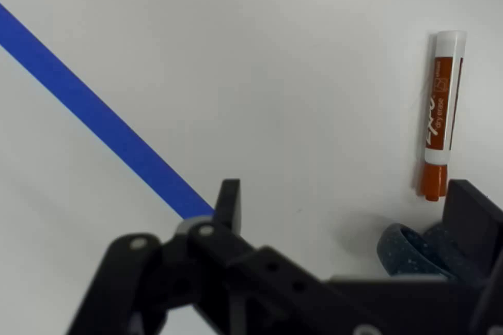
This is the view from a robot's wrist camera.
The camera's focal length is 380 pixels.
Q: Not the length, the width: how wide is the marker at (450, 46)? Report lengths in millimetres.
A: 19 mm
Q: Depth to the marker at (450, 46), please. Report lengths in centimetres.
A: 26.8 cm
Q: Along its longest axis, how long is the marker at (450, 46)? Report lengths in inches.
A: 4.9 in
